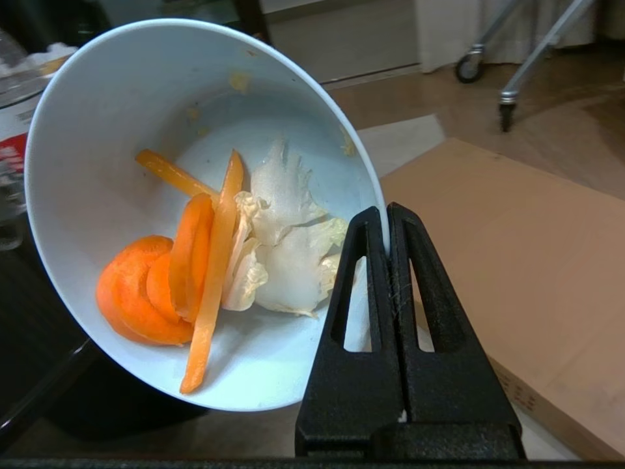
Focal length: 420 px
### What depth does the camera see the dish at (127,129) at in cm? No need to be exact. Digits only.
17

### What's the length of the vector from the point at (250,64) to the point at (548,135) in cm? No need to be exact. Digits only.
123

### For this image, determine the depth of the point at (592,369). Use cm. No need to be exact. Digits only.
54

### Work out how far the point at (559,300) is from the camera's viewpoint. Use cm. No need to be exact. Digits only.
64

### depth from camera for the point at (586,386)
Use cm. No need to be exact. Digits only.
52

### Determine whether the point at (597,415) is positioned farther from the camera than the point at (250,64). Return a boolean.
True

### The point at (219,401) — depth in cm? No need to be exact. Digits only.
17

